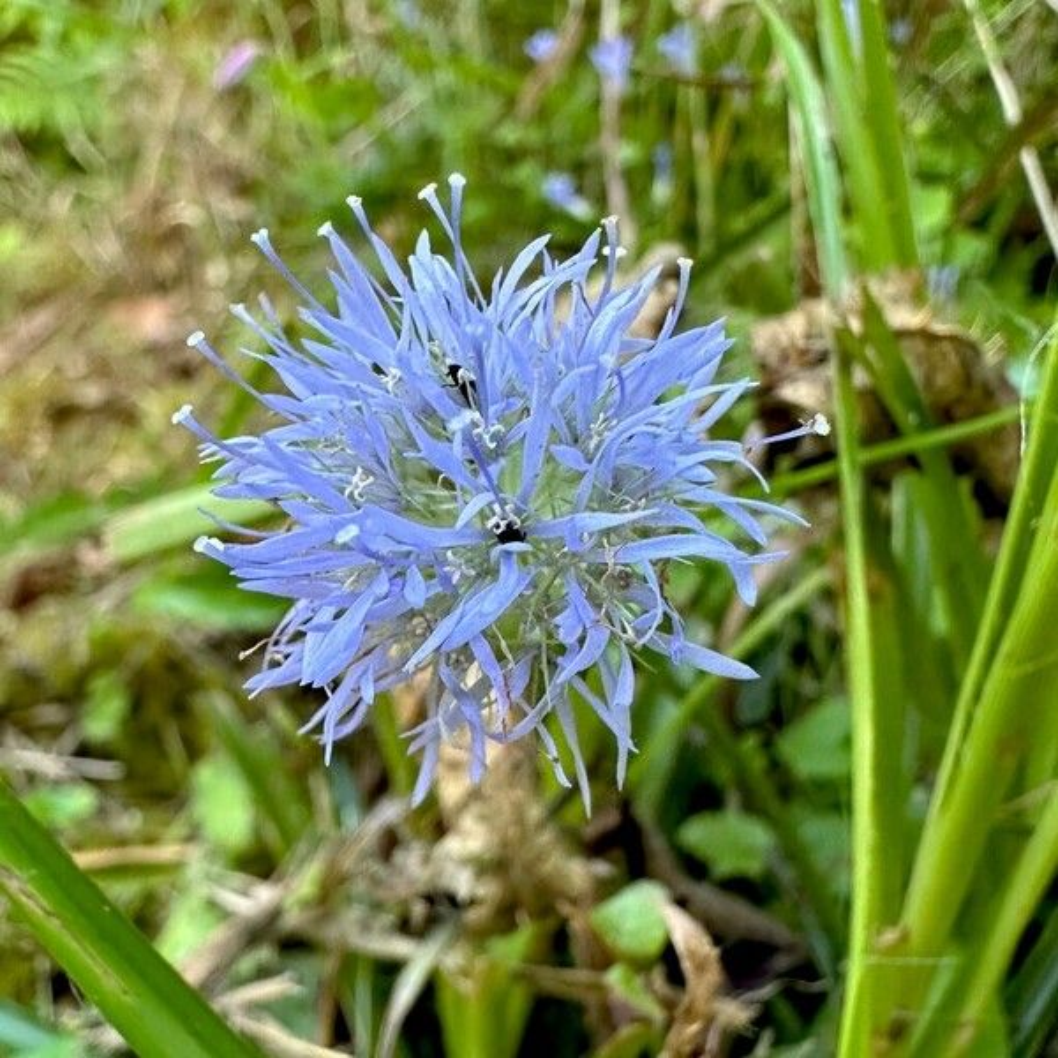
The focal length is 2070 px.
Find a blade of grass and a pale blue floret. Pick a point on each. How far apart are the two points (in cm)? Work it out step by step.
Blade of grass: at (863, 729), depth: about 10.7 cm
Pale blue floret: at (480, 492), depth: about 9.2 cm
Gap across the image: about 2.3 cm
Depth gap = 10.7 - 9.2 = 1.5 cm
Straight-line distance = sqrt(gap across the image^2 + depth gap^2) = sqrt(2.3^2 + 1.5^2) = 2.7 cm
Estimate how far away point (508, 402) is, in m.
0.094
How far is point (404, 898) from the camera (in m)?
0.139
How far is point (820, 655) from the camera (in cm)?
15.3
